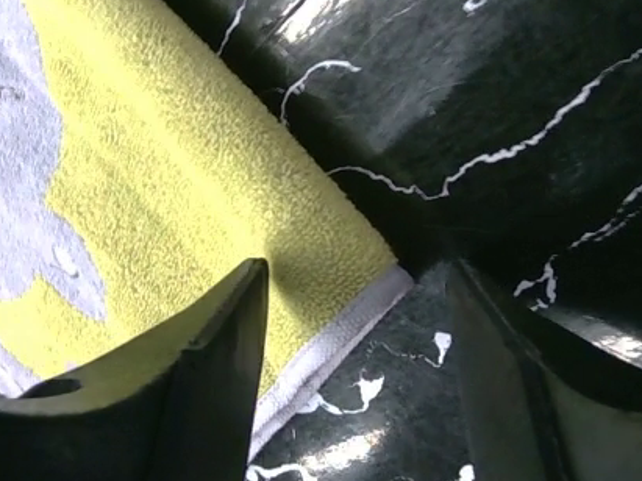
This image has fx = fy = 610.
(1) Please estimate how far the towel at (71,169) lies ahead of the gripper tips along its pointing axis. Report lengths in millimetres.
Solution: Around 56 millimetres
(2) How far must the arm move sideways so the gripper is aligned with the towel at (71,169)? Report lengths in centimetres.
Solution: Left 9.6 centimetres
